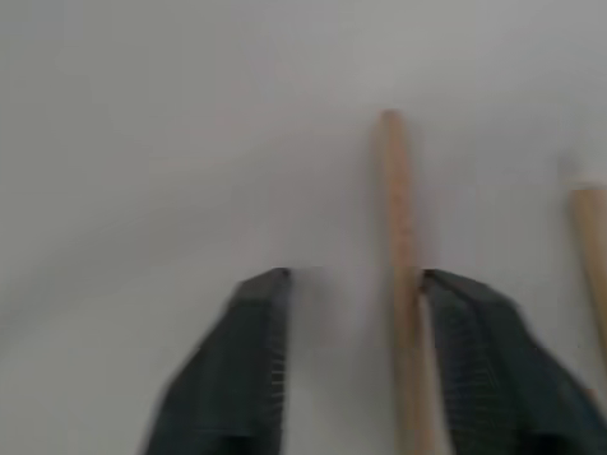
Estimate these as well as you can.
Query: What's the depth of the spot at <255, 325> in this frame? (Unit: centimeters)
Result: It's 7.6cm away.
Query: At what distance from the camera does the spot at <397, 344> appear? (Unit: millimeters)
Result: 101mm from the camera.
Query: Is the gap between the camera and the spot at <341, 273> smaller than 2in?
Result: no
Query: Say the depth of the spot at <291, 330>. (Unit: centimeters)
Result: Depth: 10.2cm.
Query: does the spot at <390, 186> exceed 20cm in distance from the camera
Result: no
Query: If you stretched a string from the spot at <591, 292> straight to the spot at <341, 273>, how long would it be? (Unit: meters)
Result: About 0.054m apart.
